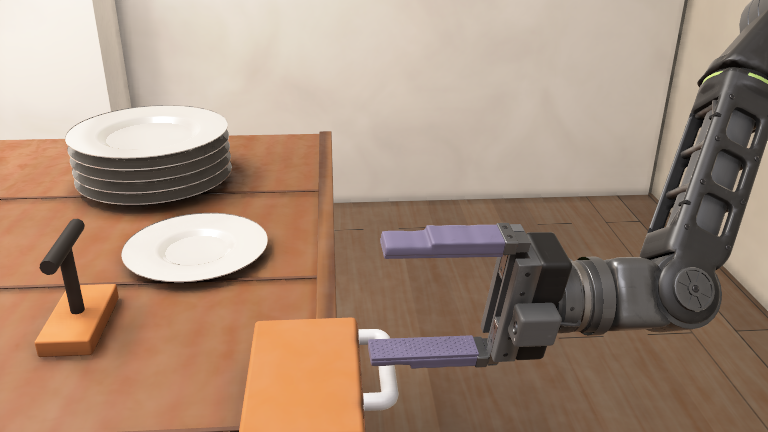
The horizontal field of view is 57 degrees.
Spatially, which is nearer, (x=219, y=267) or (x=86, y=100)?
(x=219, y=267)

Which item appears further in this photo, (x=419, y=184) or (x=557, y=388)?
(x=419, y=184)

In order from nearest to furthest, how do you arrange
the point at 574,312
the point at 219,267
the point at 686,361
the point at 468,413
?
the point at 574,312 → the point at 219,267 → the point at 468,413 → the point at 686,361

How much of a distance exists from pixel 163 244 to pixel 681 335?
173.5 cm

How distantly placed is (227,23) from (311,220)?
178.5 centimetres

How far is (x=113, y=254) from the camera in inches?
39.72

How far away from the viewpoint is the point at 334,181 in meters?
2.986

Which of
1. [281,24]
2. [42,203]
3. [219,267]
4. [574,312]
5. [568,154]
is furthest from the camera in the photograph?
[568,154]

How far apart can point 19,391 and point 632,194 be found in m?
2.803

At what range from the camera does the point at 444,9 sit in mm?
2706

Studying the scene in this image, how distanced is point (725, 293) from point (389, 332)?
1.160m

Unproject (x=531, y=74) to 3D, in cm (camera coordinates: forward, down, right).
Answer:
(284.4, -56.4, 58.7)

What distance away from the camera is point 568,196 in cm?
310.0

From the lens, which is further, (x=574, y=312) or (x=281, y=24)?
(x=281, y=24)

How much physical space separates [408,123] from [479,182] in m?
0.410

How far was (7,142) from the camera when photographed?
1405mm

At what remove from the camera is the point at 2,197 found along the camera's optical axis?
1167 mm

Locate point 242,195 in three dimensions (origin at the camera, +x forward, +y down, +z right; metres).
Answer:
(1.189, -0.034, -0.236)

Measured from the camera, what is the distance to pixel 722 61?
0.692 m

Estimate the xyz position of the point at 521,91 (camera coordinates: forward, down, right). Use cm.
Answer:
(287.3, -50.1, 55.3)

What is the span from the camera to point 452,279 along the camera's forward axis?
2482mm

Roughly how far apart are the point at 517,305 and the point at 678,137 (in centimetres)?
256.0

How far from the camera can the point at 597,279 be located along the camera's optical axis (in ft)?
2.000
